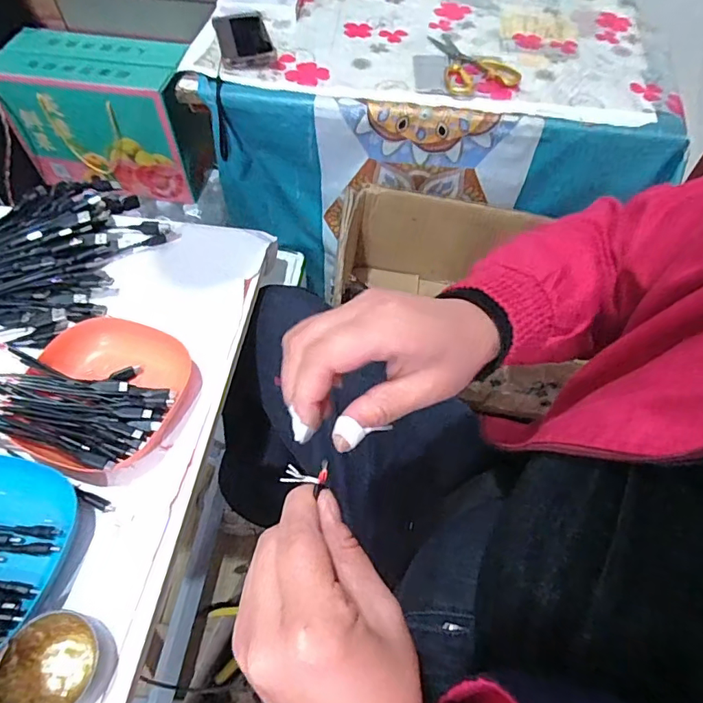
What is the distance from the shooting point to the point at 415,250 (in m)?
0.870

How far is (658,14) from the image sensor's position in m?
1.366

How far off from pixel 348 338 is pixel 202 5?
0.888 m

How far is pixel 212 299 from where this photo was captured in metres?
0.523

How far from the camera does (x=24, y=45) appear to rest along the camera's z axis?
89.1cm

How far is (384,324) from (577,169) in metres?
0.627

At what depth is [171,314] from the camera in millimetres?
515

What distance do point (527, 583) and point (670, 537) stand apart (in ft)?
0.238

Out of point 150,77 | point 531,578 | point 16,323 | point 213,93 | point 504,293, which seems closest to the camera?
point 531,578

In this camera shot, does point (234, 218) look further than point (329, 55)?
Yes

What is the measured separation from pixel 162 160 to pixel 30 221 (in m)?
0.456

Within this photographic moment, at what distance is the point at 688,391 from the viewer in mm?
228

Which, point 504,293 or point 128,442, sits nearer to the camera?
point 504,293

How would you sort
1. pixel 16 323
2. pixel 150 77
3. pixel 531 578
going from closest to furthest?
pixel 531 578
pixel 16 323
pixel 150 77

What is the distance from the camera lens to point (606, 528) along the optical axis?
0.763 ft

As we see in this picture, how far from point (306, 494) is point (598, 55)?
850 millimetres

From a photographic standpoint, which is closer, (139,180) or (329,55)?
(329,55)

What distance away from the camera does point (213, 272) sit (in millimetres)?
544

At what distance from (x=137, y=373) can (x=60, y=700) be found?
25.2 centimetres

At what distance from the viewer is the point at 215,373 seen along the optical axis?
0.460 meters

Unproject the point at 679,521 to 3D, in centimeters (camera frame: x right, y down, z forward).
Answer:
(14.0, 7.3, 21.1)

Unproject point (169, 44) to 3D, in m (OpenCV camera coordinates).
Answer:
(-0.329, -0.557, 0.905)

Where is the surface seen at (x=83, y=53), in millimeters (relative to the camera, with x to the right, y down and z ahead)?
(-476, -528, 887)
